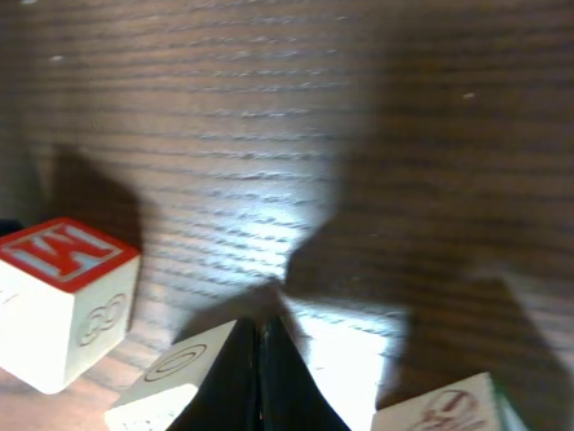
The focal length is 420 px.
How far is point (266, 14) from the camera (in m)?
0.094
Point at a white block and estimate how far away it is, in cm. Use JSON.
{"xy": [57, 269], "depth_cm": 10.3}
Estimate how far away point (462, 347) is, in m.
0.094
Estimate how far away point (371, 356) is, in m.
0.102
